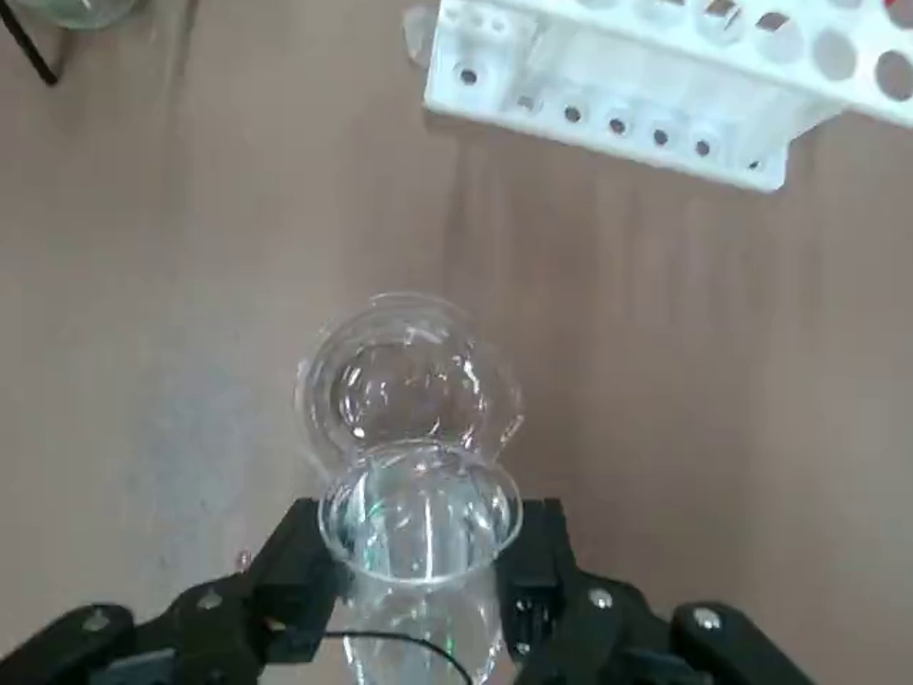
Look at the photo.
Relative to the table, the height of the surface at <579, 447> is 0.0 cm.
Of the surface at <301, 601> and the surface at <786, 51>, the surface at <786, 51> is lower.
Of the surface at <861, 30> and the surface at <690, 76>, the surface at <690, 76> is lower.
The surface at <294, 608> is 17.9 cm above the table.
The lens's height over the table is 29.5 cm.
